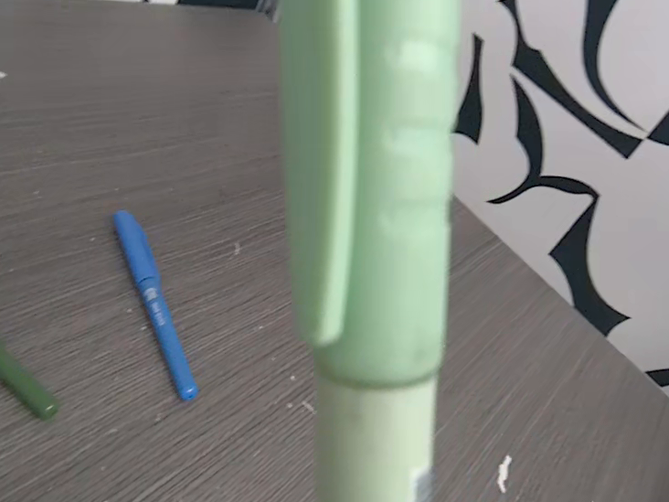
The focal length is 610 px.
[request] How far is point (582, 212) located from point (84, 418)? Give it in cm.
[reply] About 57.3 centimetres apart.
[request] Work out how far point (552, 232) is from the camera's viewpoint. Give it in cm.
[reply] Somewhere near 71.8 centimetres.
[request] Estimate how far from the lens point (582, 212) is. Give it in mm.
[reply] It's 692 millimetres away.
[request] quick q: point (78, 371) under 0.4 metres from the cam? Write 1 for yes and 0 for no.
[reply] 1
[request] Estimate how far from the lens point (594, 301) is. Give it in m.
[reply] Somewhere near 0.705 metres.
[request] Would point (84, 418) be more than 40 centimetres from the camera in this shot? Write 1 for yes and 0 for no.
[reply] 0
